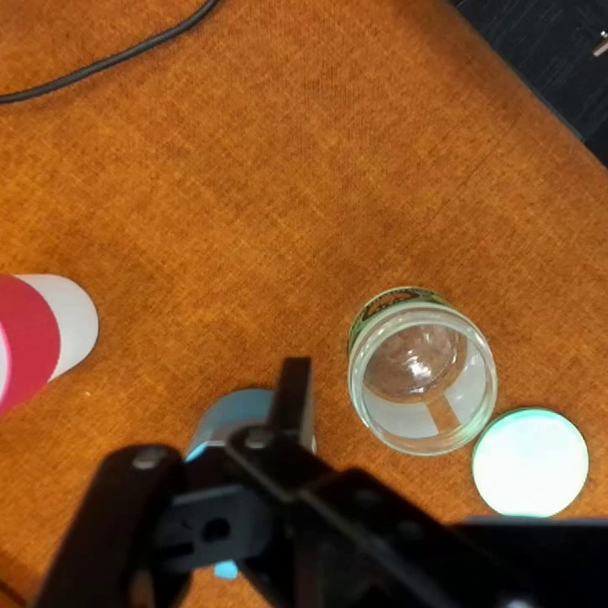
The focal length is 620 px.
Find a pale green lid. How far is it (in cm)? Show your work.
Location: (531, 463)
Edges: (471, 462), (589, 462)
Span in pixels = 589 - 471 = 118 px
Real span ≈ 8.7 cm
Distance from the camera = focal length * real span / span in pixels = 620 * 8.7 / 118 = 45.7 cm
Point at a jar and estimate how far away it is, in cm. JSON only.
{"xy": [421, 379], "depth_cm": 37.7}
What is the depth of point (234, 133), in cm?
42.1
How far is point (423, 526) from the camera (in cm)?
8.6
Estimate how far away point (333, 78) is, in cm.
42.0
